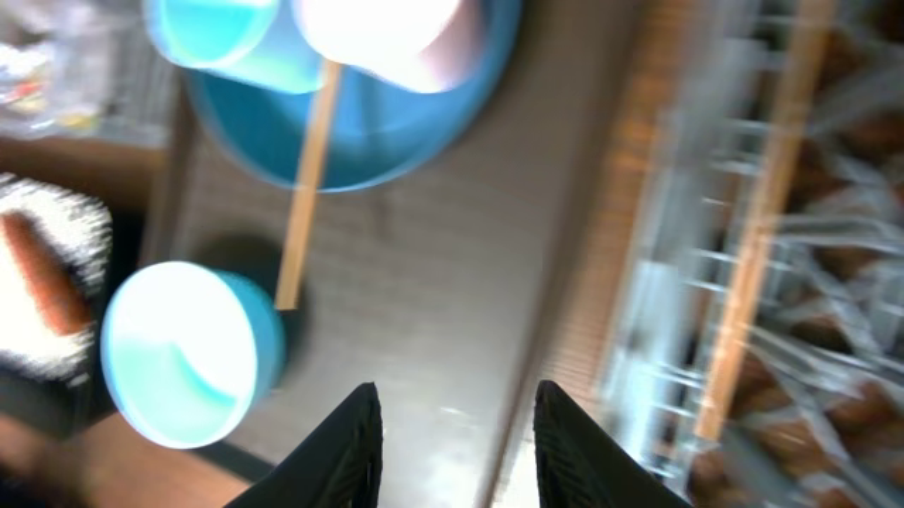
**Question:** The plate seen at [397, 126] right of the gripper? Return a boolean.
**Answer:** false

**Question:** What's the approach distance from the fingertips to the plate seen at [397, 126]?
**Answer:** 228 millimetres

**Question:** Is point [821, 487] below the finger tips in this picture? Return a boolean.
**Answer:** true

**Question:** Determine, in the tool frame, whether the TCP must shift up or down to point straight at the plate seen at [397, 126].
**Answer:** up

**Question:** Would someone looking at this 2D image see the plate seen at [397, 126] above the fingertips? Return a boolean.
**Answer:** true

